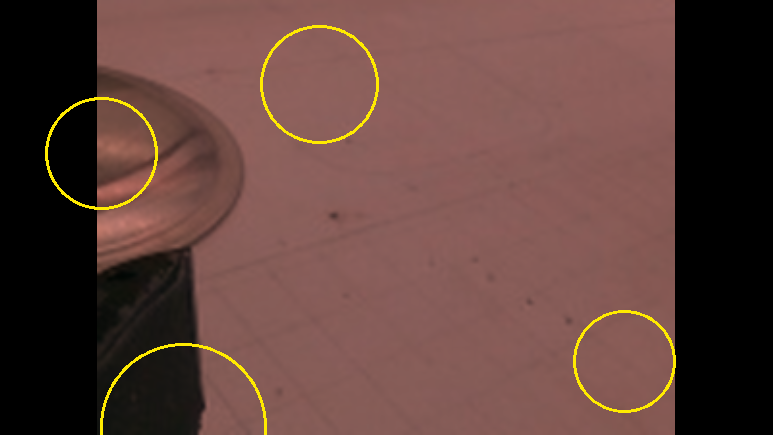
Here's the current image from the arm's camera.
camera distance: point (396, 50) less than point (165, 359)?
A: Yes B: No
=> B: No
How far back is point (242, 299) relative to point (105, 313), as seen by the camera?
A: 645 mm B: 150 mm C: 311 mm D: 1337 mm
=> B: 150 mm
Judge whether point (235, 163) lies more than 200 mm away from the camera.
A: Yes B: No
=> A: Yes
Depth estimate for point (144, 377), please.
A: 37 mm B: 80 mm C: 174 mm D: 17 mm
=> B: 80 mm
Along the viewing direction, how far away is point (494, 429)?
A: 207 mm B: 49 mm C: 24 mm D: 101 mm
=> A: 207 mm
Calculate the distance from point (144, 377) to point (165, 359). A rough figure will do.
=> 7 mm.
